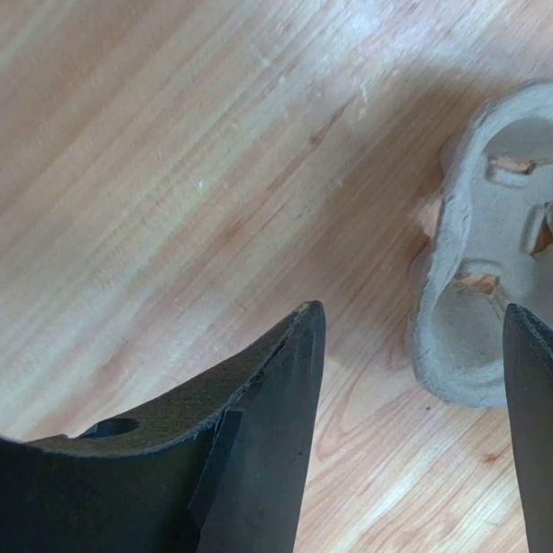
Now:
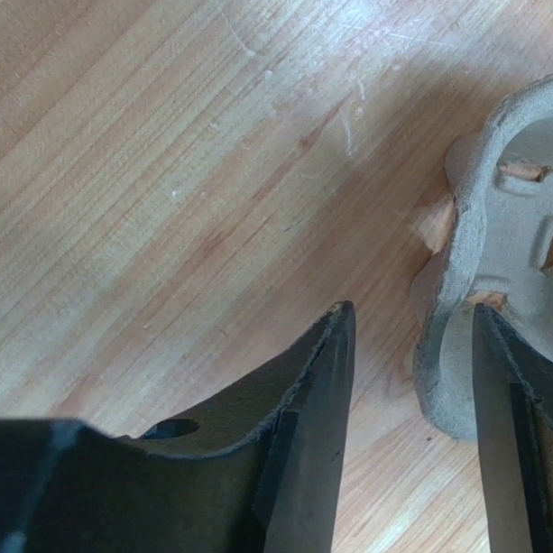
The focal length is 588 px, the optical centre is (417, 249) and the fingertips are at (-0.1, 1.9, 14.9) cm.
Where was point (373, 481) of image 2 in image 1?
[376, 445]
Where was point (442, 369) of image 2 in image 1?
[433, 339]
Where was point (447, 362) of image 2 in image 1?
[438, 334]
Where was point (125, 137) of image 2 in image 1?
[159, 136]
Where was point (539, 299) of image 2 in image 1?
[529, 282]
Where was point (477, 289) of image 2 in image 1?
[470, 271]
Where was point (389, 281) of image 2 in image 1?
[390, 264]
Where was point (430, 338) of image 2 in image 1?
[420, 311]
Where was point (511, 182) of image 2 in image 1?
[501, 175]
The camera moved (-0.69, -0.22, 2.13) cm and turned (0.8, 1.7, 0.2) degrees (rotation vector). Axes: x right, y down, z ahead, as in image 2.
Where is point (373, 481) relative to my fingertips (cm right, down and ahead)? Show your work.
Match in image 1: (376, 445)
Lens distortion: small
Corrected for the turn = (376, 445) rotated by (-0.8, -1.7, -0.2) degrees = (359, 455)
Disparity in y = 455 - 481 = -26 px
Pixels from centre = 455 - 249 = 206 px
Depth = (focal length × move down - pixels from centre × move ahead) / disparity = (588 × (-0.22) - 206 × 2.13) / (-26) = (-129.36 - 438.78) / (-26) = -568.14 / (-26) = 21.9 cm
Right of the camera = (x - centre x) × depth / focal length = (373 - 417) × 21.9 / 588 = -1.6 cm
Down from the camera = (y - centre y) × depth / focal length = (481 - 249) × 21.9 / 588 = 8.6 cm
Offset = (right, down, depth) - fingertips = (-1.6, 8.6, 21.9) - (-0.1, 1.9, 14.9) = (-1.5, 6.7, 7.0) cm
Is that point where the fingertips would close? no
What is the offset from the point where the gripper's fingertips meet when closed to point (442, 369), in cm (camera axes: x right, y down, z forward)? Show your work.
Match in image 1: (433, 339)
Lens distortion: small
Corrected for the turn = (433, 339) rotated by (-0.8, -1.7, -0.2) degrees = (416, 347)
Disparity in x = 416 - 442 = -26 px
Pixels from centre = 416 - 417 = -1 px
Depth = (focal length × move right - pixels from centre × move ahead) / disparity = (588 × (-0.69) - (-1) × 2.13) / (-26) = (-405.72 - (-2.13)) / (-26) = -403.59 / (-26) = 15.5 cm
Right of the camera = (x - centre x) × depth / focal length = (442 - 417) × 15.5 / 588 = 0.7 cm
Down from the camera = (y - centre y) × depth / focal length = (369 - 249) × 15.5 / 588 = 3.2 cm
Offset = (right, down, depth) - fingertips = (0.7, 3.2, 15.5) - (-0.1, 1.9, 14.9) = (0.8, 1.3, 0.6) cm
Is that point where the fingertips would close? maybe
